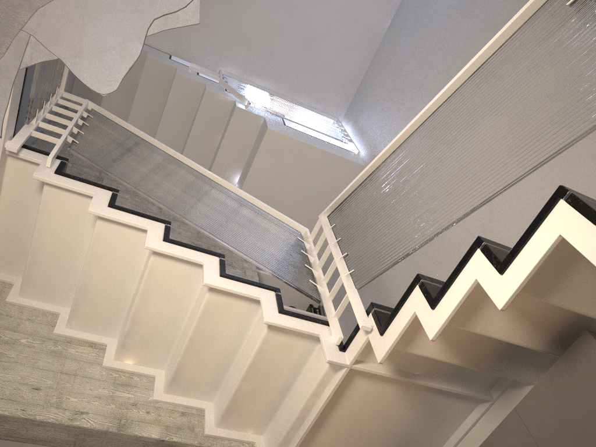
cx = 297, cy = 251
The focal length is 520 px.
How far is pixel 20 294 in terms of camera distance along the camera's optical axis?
9.71 ft

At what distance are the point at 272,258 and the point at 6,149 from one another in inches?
57.7

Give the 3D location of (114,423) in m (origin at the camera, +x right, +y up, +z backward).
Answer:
(-0.92, -0.86, -2.58)

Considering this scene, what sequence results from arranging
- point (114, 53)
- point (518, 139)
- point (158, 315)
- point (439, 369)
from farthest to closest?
1. point (158, 315)
2. point (439, 369)
3. point (518, 139)
4. point (114, 53)

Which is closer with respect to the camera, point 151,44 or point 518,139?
point 518,139

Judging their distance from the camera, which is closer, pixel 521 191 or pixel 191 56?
pixel 521 191

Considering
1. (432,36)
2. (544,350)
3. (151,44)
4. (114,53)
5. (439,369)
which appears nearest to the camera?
(114,53)

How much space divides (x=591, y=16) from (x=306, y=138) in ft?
11.5

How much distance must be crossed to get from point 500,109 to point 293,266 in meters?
1.37

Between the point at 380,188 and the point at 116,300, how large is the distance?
1.58 meters

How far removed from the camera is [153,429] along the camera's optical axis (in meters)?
2.65

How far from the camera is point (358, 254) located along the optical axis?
8.14 feet

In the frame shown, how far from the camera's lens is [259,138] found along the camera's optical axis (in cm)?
487

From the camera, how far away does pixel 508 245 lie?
2924mm

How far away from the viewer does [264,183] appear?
496cm

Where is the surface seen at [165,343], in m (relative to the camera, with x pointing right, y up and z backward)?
(-0.74, -0.51, -2.87)

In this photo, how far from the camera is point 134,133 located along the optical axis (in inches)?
134

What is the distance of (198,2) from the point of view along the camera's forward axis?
0.77 metres

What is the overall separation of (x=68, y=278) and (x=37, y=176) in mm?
660

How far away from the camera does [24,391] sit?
252 cm

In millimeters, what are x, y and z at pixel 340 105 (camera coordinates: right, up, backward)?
(480, 1671, -5865)

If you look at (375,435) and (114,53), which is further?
(375,435)

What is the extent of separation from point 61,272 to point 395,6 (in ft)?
14.2
